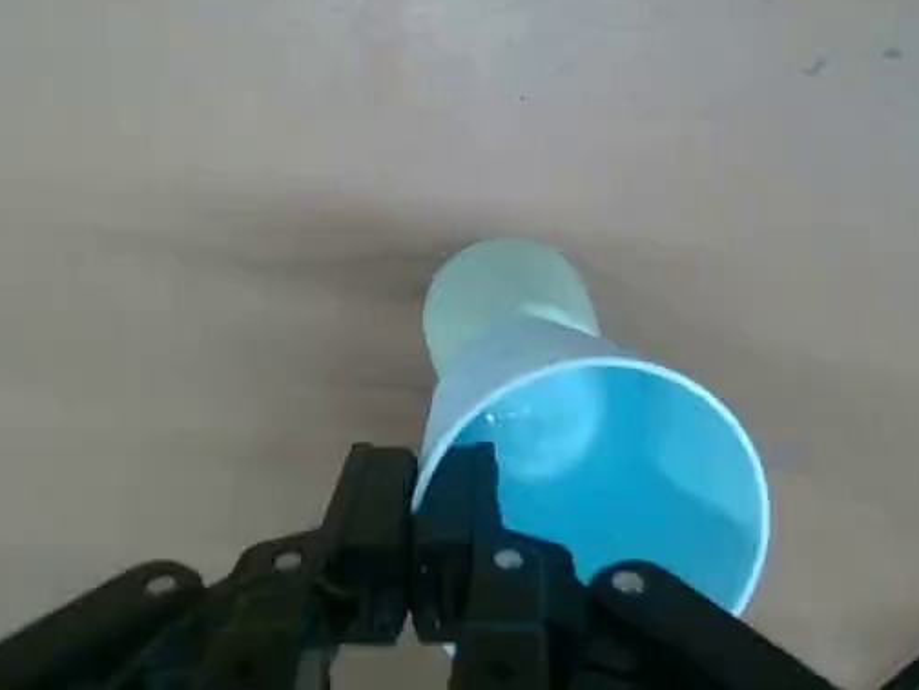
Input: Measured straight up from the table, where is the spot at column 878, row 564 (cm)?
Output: 0.0 cm
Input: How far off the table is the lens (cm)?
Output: 30.4 cm
